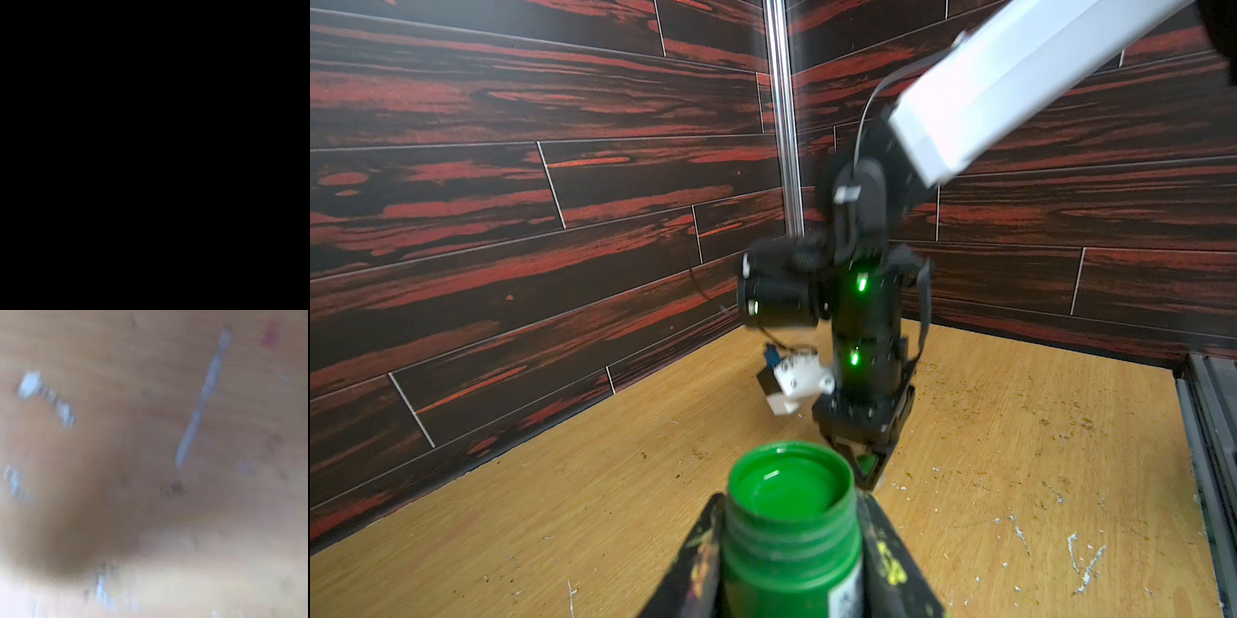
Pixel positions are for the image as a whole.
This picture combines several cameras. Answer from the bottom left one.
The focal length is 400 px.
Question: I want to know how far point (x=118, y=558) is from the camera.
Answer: Point (x=118, y=558) sits about 11.7 centimetres away.

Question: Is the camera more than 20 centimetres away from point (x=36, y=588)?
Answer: no

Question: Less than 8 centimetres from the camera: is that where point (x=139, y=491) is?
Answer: no

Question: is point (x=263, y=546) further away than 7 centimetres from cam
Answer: yes

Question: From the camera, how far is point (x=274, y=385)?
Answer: Approximately 10.9 centimetres.

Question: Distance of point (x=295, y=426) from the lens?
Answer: Roughly 11.5 centimetres.

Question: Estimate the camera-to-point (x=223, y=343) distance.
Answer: The camera is 10.2 centimetres from point (x=223, y=343).

